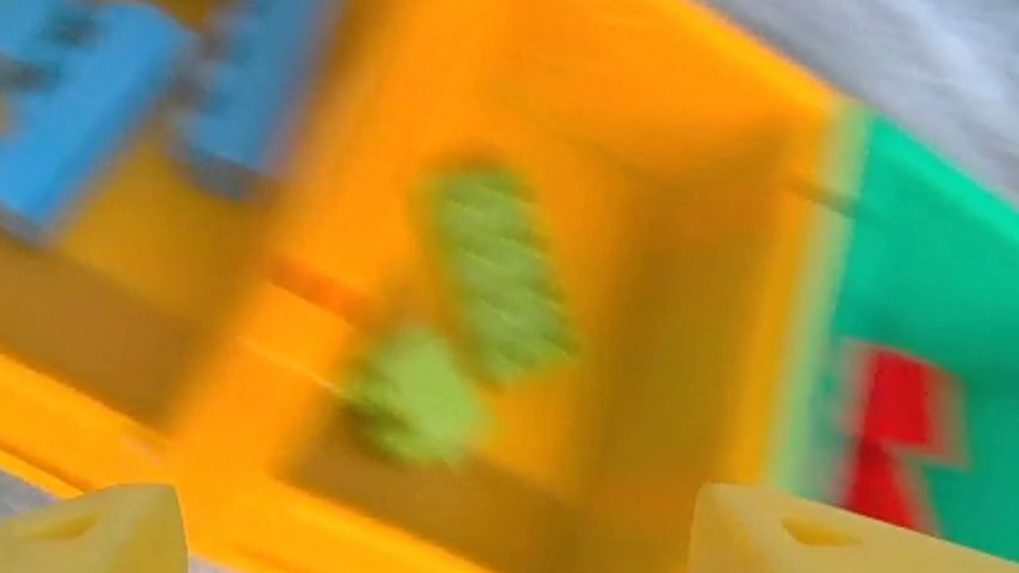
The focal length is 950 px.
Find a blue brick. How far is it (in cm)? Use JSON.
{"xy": [71, 121], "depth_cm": 23.0}
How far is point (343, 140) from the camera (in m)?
0.21
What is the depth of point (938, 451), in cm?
30.8
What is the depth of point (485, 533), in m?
0.27
